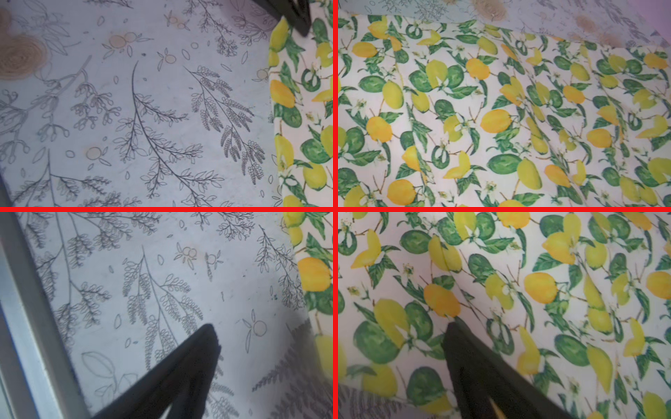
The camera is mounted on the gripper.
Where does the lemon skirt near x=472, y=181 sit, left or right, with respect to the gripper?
Right.
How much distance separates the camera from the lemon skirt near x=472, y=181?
0.194m.
